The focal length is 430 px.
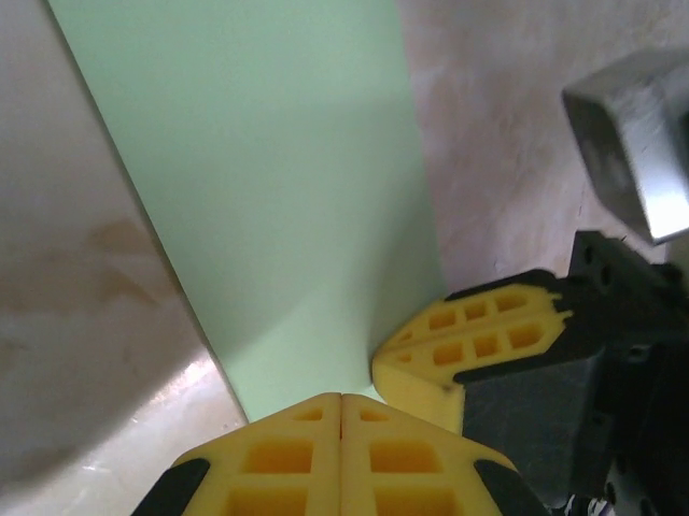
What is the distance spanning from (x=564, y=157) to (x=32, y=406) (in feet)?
0.891

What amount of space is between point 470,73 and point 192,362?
14.8 cm

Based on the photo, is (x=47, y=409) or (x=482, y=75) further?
(x=482, y=75)

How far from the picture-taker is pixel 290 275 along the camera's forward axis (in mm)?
120

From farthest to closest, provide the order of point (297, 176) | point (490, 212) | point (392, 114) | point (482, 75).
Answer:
point (490, 212) > point (482, 75) > point (392, 114) > point (297, 176)

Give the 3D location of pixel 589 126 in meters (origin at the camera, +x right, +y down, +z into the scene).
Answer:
(0.068, -0.037, 0.113)

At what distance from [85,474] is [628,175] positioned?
5.62 inches

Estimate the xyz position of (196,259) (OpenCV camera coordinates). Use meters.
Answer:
(-0.033, 0.000, 0.100)

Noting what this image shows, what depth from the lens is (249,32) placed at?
100 millimetres

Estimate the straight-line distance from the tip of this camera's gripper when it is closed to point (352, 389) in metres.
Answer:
0.054

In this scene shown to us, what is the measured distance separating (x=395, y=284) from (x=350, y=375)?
1.43 inches

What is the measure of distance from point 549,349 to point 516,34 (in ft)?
0.485

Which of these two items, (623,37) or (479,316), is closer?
(479,316)

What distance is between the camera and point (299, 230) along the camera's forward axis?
0.394 feet

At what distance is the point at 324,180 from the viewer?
123 mm

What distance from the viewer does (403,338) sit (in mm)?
152

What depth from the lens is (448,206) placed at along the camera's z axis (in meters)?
0.170

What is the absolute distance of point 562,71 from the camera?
22.9 centimetres

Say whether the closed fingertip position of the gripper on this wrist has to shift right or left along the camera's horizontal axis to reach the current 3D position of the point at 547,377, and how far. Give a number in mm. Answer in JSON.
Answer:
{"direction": "right", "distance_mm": 54}

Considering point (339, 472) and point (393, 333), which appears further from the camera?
point (393, 333)

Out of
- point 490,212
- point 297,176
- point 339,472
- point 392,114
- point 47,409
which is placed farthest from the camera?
point 490,212

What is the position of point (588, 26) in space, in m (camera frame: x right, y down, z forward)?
(0.147, -0.138, 0.245)

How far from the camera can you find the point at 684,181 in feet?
0.306

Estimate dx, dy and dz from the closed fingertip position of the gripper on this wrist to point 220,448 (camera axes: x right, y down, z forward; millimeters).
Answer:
(-20, -4, -26)

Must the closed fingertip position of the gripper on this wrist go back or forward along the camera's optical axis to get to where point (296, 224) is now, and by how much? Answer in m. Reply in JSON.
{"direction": "forward", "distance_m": 0.025}

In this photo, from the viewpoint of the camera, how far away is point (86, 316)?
8.5cm

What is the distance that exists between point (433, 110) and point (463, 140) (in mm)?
24
